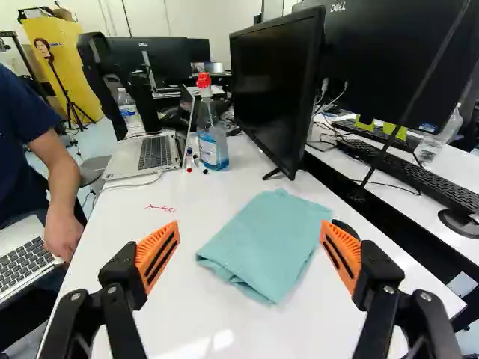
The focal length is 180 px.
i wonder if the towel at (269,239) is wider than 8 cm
Yep
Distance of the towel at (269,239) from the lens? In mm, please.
Looks like 344 mm.
